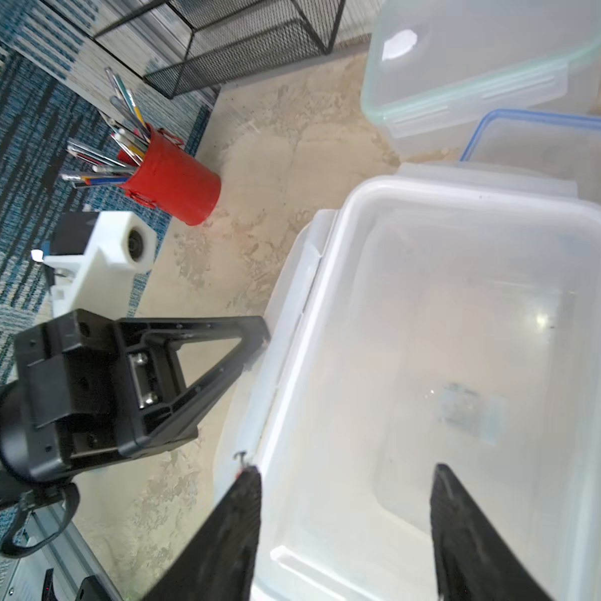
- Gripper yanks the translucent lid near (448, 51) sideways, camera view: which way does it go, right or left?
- Left.
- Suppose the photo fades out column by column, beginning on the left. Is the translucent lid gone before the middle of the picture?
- No.
